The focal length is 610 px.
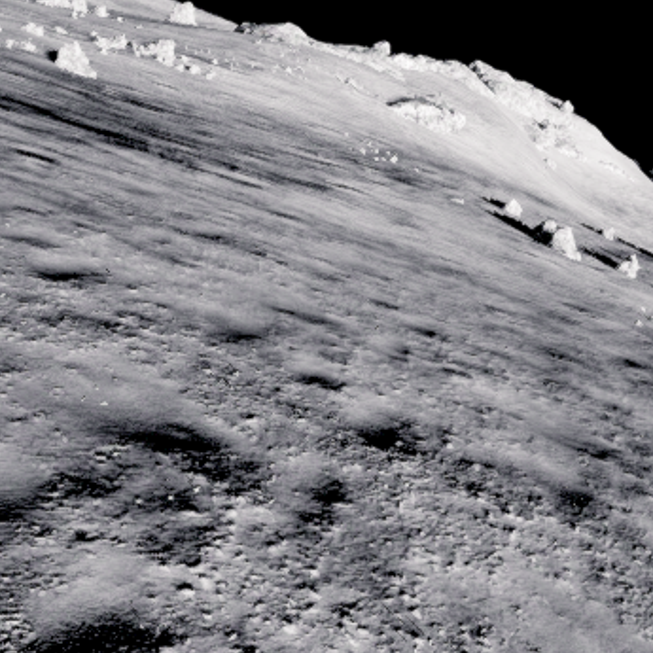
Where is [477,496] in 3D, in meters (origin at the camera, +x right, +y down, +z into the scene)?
(1.43, 1.63, 5.95)

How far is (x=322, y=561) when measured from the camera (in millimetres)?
4300

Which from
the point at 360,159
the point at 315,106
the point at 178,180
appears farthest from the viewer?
the point at 315,106

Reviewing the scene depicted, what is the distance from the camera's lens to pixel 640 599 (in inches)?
215

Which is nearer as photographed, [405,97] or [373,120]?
[373,120]

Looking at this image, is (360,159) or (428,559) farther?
(360,159)

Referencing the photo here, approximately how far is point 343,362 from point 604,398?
206 inches

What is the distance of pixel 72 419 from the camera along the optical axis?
4.61 meters

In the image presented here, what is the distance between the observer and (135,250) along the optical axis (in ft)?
28.2

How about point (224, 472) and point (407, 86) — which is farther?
point (407, 86)

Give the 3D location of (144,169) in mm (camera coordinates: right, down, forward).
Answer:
(-4256, -3665, 13772)

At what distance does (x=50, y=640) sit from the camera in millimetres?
2981

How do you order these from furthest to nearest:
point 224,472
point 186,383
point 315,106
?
point 315,106
point 186,383
point 224,472

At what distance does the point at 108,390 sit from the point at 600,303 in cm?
1908

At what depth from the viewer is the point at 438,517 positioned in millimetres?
5367

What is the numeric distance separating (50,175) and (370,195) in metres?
15.4

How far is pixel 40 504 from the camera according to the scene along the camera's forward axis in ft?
12.2

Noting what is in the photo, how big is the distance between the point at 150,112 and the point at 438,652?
2331 centimetres

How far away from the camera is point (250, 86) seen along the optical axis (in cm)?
4459

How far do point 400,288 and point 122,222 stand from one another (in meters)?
5.55

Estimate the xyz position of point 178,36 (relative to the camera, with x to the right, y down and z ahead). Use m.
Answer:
(-13.60, -26.47, 54.22)

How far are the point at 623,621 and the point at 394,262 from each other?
10174mm

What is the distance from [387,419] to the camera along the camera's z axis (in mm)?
6707
